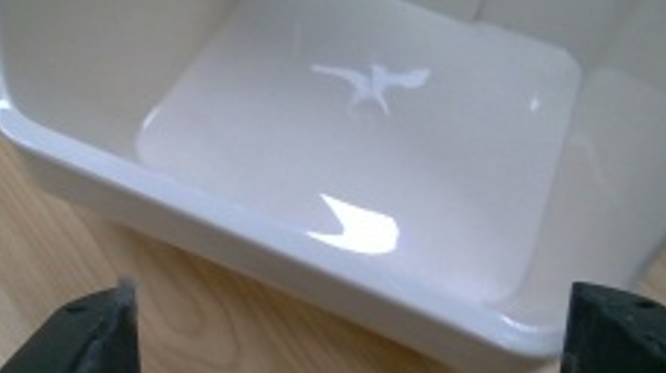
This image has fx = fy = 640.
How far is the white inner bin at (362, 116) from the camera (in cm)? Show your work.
True size: about 12.8 cm
Edges: (194, 59), (547, 185)
Size in the image = sqrt((547 - 194)^2 + (185 - 59)^2) = 375 px
Distance = focal length * true size / size in the image = 640 * 12.8 / 375 = 21.8 cm
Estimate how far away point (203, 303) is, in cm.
17.8
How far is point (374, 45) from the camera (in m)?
0.23
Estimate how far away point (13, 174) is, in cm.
19.4
